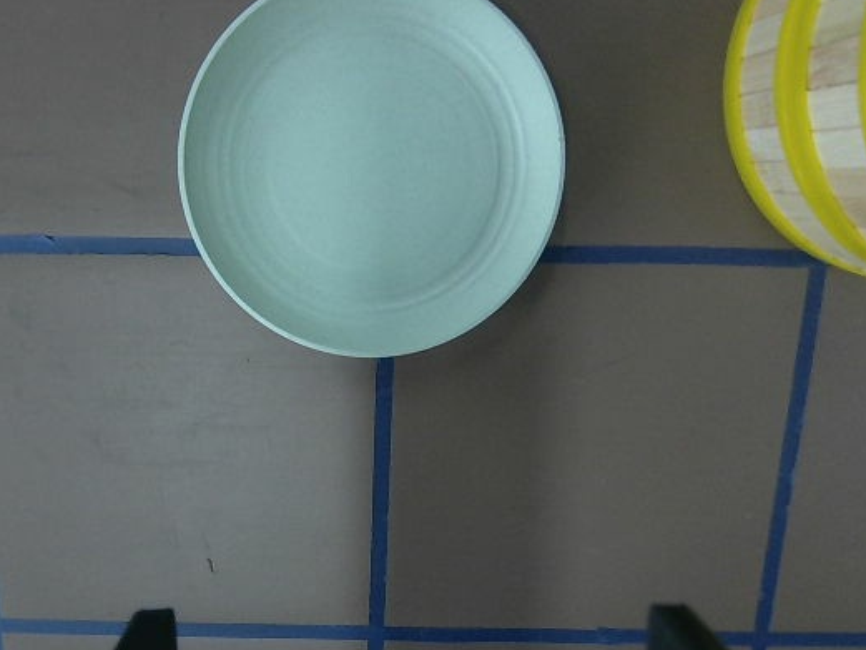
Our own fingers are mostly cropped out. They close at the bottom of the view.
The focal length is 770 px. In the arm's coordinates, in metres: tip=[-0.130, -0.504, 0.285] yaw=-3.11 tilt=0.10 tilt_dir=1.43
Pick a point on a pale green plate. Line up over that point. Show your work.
Pale green plate: at (373, 133)
Spot straight below the gripper: (378, 358)
Offset right in the picture ≈ -0.002 m
Offset up in the picture ≈ 0.118 m
Picture right, in the arm's axes = (cos(yaw), sin(yaw)) = (cos(-3.11), sin(-3.11)) = (-1.000, -0.032)
Picture up, in the arm's axes = (-sin(yaw), cos(yaw)) = (0.032, -1.000)
Move = offset right * picture right + offset up * picture up = -0.002 * (-1.000, -0.032) + 0.118 * (0.032, -1.000) = (0.006, -0.118) m
Goal = tip + move = (-0.130, -0.504) + (0.006, -0.118) = (-0.124, -0.622) m
Distance to move = sqrt(0.006^2 + (-0.118)^2) = 0.118 m
Lined up before moving (within 0.02 m)? 0.118 >= 0.02, so no
